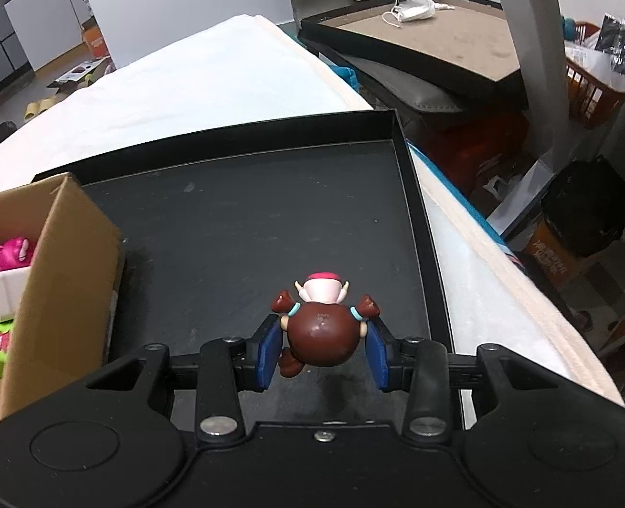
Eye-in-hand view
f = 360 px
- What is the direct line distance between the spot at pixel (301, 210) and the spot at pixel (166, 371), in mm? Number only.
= 193
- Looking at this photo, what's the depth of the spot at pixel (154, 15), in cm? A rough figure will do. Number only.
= 108
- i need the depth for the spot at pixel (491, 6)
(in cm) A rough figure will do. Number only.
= 52
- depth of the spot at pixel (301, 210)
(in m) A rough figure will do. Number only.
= 0.26
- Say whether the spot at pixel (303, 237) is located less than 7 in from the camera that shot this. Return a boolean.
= False
